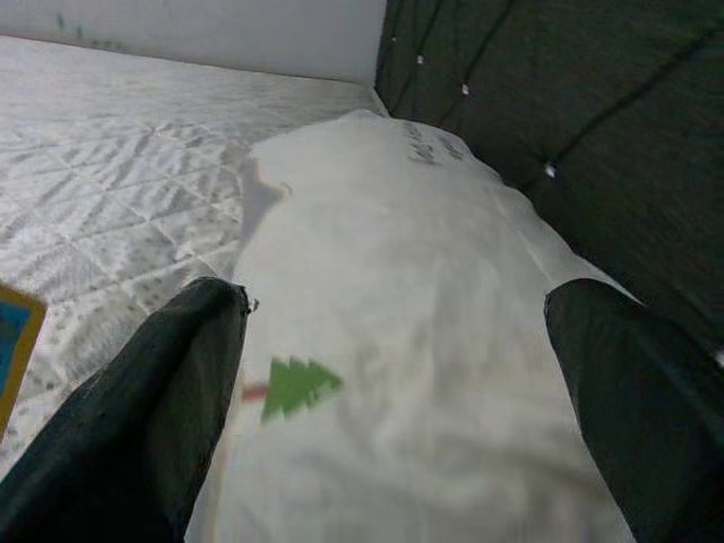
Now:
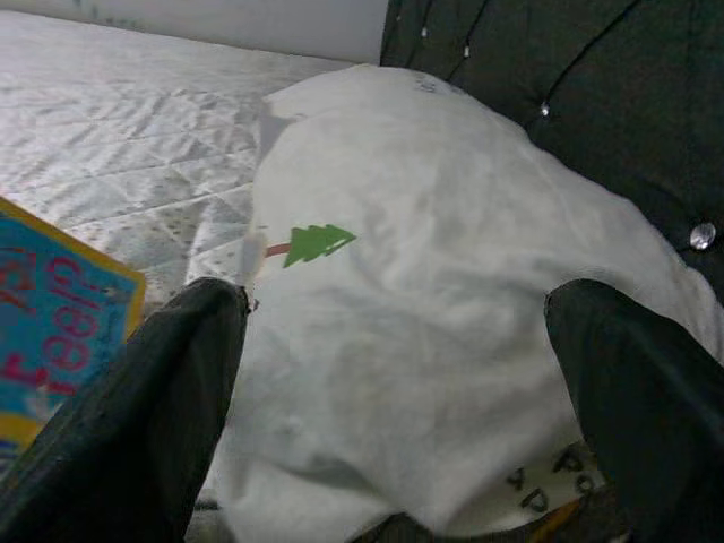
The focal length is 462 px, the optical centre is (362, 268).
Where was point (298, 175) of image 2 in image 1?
[280, 279]
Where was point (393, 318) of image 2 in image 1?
[385, 495]
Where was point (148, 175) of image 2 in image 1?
[126, 237]
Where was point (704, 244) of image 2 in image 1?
out of view
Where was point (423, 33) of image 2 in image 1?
[419, 61]
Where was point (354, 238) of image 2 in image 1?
[341, 381]
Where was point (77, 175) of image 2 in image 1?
[48, 242]
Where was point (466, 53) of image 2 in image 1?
[465, 91]
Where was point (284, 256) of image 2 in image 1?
[262, 401]
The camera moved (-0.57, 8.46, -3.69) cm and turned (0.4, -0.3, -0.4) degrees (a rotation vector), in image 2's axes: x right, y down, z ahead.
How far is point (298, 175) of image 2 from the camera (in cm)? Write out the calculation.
Match in image 1: (280, 279)
Lens distortion: small
With the camera's turn undone = (280, 279) rotated by (-0.4, 0.3, 0.4) degrees = (282, 282)
Disparity in y = 282 - 175 = 107 px
Pixels from centre = 282 - 268 = 14 px
Depth = (focal length * move down - pixels from centre * move ahead) / disparity = (462 * 8.46 - 14 * (-3.69)) / 107 = (3908.52 - (-51.66)) / 107 = 3960.18 / 107 = 37.0 cm
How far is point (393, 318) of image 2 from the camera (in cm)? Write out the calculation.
Match in image 1: (385, 495)
Lens distortion: small
With the camera's turn undone = (385, 495) rotated by (-0.4, 0.3, 0.4) degrees = (386, 499)
Disparity in y = 499 - 318 = 181 px
Pixels from centre = 499 - 268 = 231 px
Depth = (focal length * move down - pixels from centre * move ahead) / disparity = (462 * 8.46 - 231 * (-3.69)) / 181 = (3908.52 - (-852.39)) / 181 = 4760.91 / 181 = 26.3 cm
